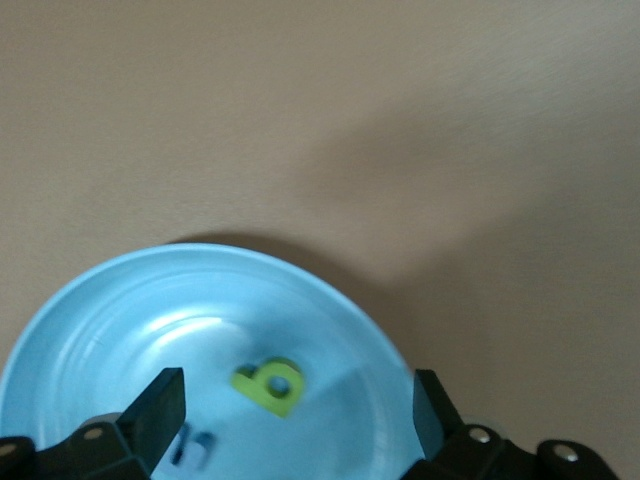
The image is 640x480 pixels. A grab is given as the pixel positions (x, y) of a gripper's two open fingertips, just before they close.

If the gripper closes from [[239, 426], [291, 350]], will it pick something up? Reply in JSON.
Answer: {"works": false, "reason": "slips"}

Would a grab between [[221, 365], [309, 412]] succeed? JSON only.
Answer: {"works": true}

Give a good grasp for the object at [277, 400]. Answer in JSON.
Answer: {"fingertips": [[224, 355], [309, 414]]}

